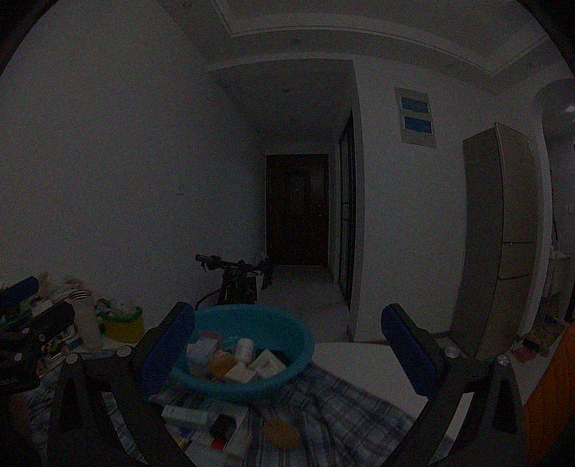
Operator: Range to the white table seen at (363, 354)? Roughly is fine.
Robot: approximately 50 centimeters
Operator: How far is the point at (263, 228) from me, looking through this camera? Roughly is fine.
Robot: approximately 407 centimeters
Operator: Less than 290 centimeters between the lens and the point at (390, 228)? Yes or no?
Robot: yes
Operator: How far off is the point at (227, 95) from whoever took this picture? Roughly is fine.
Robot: approximately 196 centimeters
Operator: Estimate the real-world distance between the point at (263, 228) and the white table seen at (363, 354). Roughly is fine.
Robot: approximately 366 centimeters
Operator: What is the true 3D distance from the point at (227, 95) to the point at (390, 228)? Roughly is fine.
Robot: approximately 209 centimeters
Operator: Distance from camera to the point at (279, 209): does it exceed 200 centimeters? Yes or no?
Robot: yes
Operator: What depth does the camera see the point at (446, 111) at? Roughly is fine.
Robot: approximately 126 centimeters
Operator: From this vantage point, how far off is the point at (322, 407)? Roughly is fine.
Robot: approximately 30 centimeters
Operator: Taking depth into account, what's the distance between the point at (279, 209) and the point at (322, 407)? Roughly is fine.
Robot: approximately 402 centimeters
